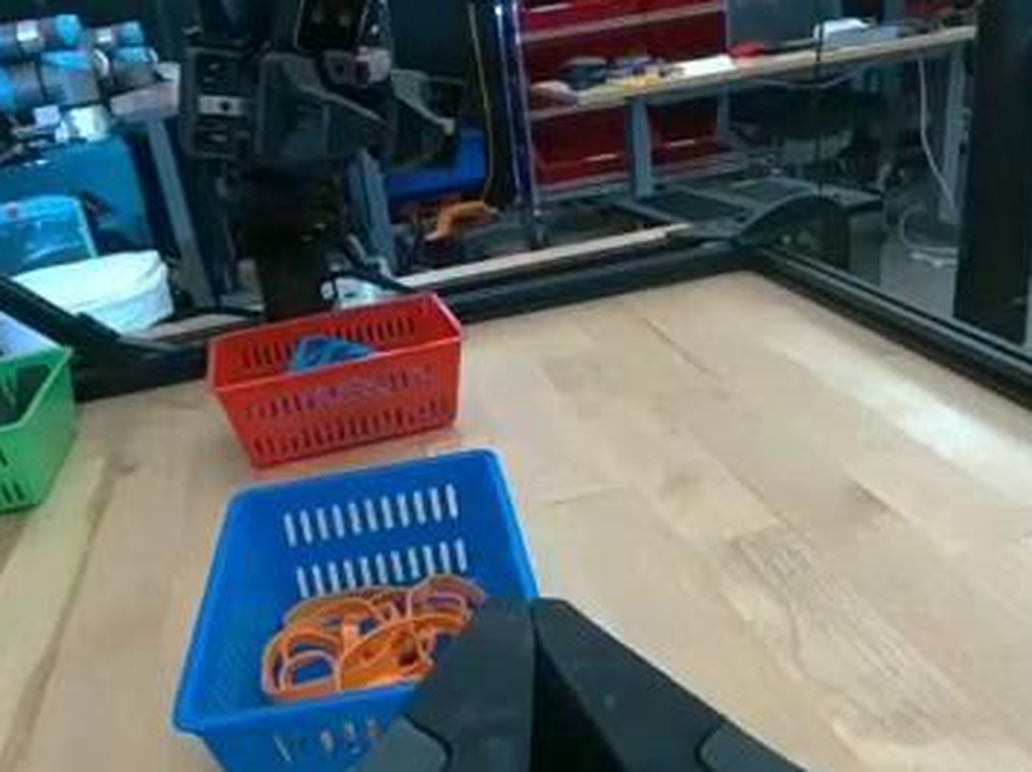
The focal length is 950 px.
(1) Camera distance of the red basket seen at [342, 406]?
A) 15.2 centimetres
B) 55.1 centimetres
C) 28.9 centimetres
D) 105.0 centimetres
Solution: B
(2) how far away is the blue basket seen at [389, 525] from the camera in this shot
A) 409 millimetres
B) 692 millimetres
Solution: A
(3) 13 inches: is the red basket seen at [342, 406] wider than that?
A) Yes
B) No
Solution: B
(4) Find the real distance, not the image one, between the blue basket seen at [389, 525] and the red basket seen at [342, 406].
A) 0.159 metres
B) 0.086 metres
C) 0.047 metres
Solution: A
